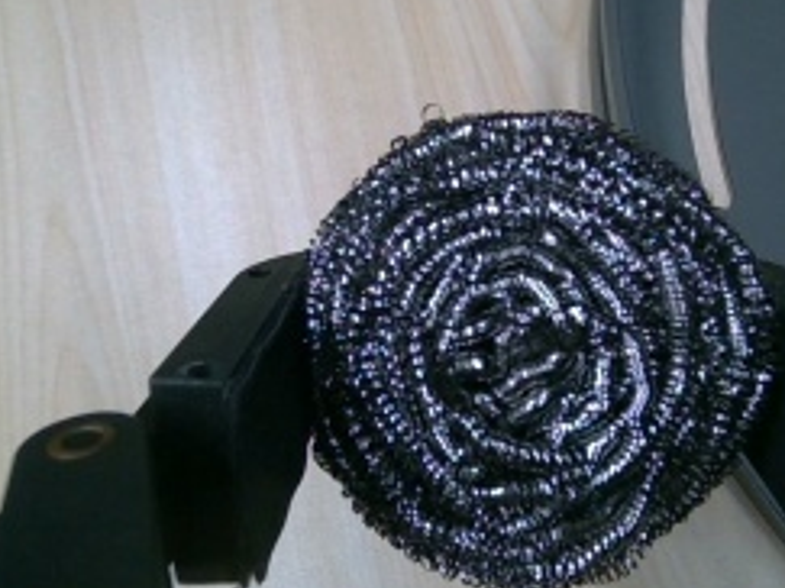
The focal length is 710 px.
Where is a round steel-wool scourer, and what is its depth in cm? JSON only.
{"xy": [541, 311], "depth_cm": 6.6}
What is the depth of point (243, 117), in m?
0.22
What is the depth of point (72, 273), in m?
0.21
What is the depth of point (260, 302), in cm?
8.2
